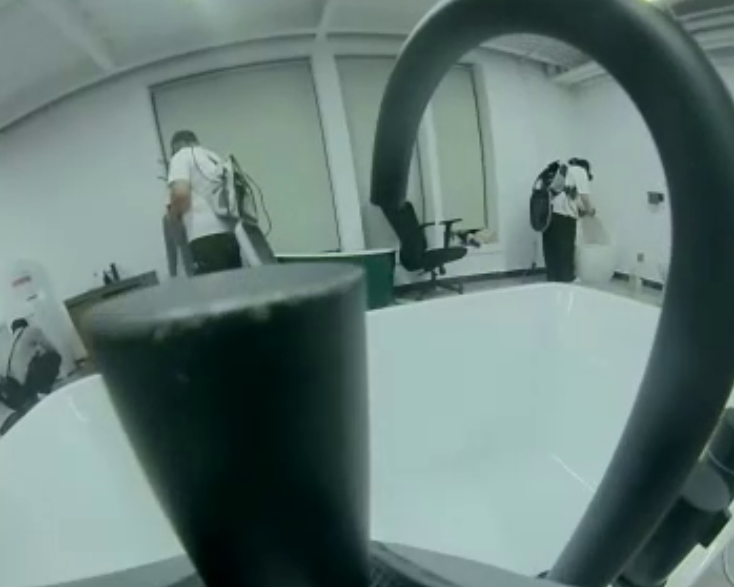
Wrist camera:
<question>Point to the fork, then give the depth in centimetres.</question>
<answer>not in the image</answer>
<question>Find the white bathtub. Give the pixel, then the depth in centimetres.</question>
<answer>(476, 411), 80 centimetres</answer>
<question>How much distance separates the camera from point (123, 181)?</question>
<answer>241 centimetres</answer>
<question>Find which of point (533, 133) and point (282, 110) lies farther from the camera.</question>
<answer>point (533, 133)</answer>
